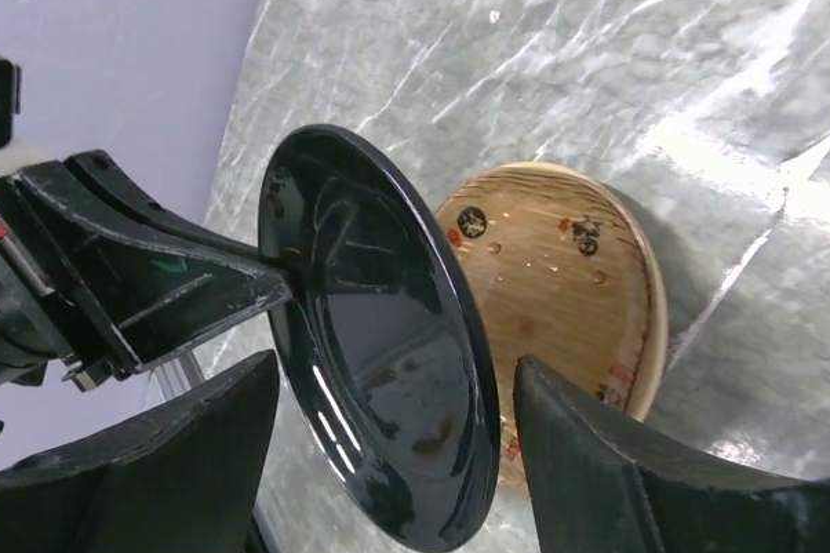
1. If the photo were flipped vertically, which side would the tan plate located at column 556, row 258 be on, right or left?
right
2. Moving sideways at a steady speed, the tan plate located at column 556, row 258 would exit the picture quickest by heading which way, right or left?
right
